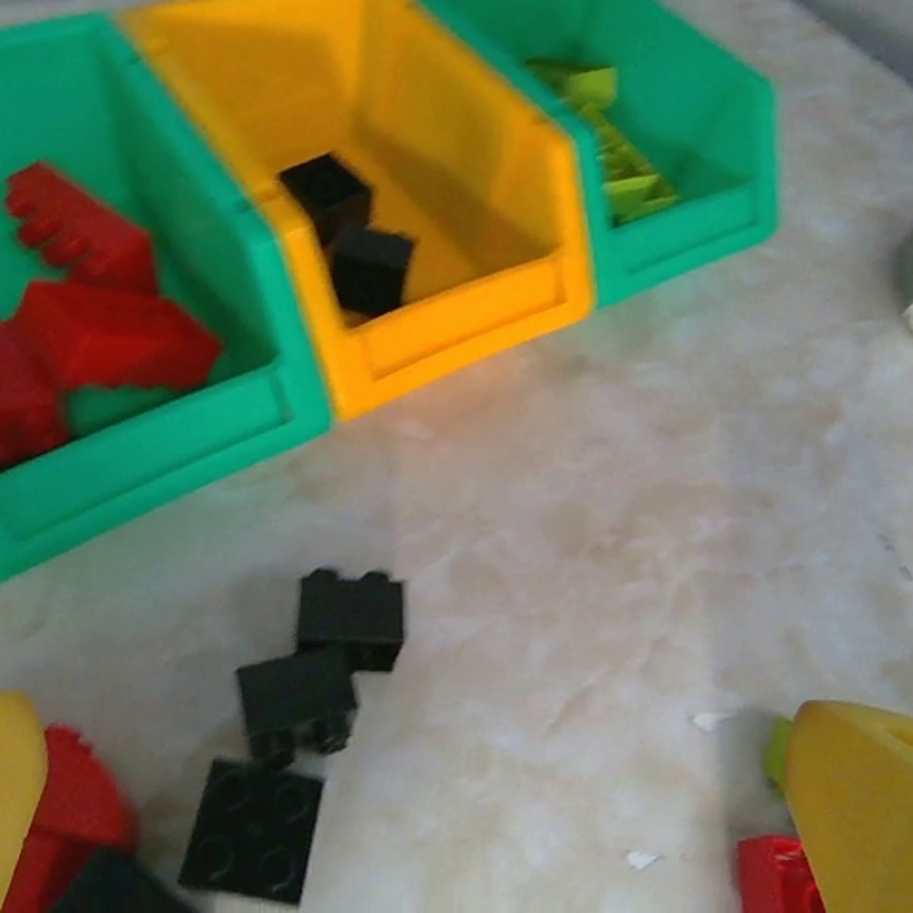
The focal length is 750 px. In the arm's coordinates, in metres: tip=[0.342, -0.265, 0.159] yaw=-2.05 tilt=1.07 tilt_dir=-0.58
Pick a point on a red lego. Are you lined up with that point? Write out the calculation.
Red lego: pixel (80, 236)
Going straight down, the gripper lands at: (320, 871)
Error right in the picture ≈ -0.109 m
Error up in the picture ≈ 0.205 m
Picture right, in the arm's axes = (cos(yaw), sin(yaw)) = (cos(-2.05), sin(-2.05)) = (-0.461, -0.887)
Picture up, in the arm's axes = (-sin(yaw), cos(yaw)) = (0.887, -0.461)
Move = error right × picture right + error up × picture up = -0.109 × (-0.461, -0.887) + 0.205 × (0.887, -0.461) = (0.232, 0.002) m
Goal = tip + move = (0.342, -0.265) + (0.232, 0.002) = (0.574, -0.263) m
Distance to move = √(0.232² + 0.002²) = 0.232 m
Lined up (within 0.02 m)? 0.232 ≥ 0.02, so no
